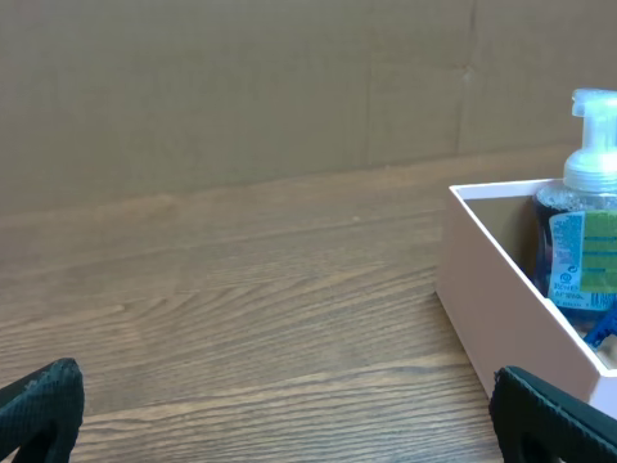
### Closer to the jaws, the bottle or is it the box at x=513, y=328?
the box

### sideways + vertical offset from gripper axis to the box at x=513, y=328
5.1 inches to the right / 3.3 inches down

